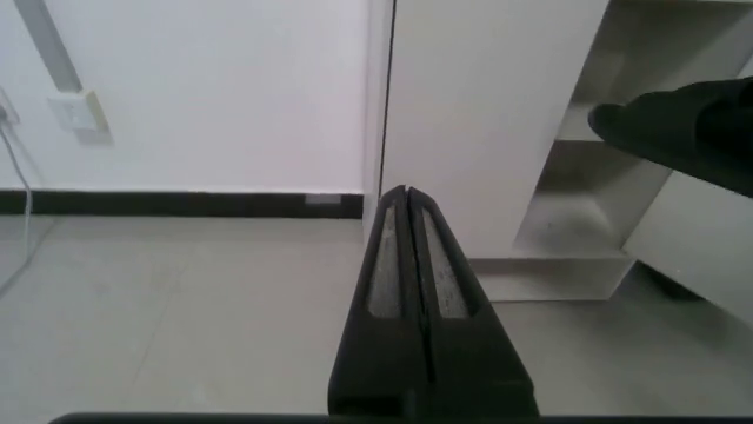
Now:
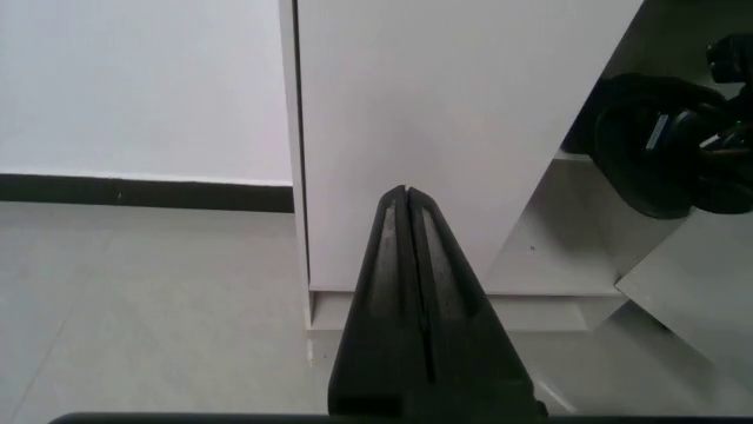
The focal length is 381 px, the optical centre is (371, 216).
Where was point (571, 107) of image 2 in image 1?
[568, 95]
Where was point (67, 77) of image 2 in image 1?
[185, 111]
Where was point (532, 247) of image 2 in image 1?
[549, 224]
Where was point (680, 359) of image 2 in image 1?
[683, 316]
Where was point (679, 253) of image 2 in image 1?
[663, 212]
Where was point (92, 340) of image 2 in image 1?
[199, 316]
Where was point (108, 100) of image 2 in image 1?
[212, 127]
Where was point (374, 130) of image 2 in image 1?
[441, 117]
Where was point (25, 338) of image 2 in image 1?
[146, 316]
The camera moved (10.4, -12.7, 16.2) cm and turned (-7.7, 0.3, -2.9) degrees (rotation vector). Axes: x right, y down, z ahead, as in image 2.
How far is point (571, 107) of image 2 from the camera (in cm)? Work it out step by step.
In image 1: (568, 95)
Lens distortion: small
Without the rotation = (568, 95) rotated by (7.7, -0.3, 2.9) degrees = (583, 47)
Shift in y = 47 - 107 = -60 px
Pixels from centre = 47 - 216 = -169 px
Depth = (focal length * move down - pixels from centre * move ahead) / shift = (381 * (-12.7) - (-169) * 16.2) / (-60) = (-4838.7 - (-2737.8)) / (-60) = -2100.9 / (-60) = 35.0 cm
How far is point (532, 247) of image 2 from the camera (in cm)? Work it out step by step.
In image 1: (549, 224)
Lens distortion: small
Without the rotation = (549, 224) rotated by (7.7, -0.3, 2.9) degrees = (548, 182)
Shift in y = 182 - 247 = -65 px
Pixels from centre = 182 - 216 = -34 px
Depth = (focal length * move down - pixels from centre * move ahead) / shift = (381 * (-12.7) - (-34) * 16.2) / (-65) = (-4838.7 - (-550.8)) / (-65) = -4287.9 / (-65) = 66.0 cm
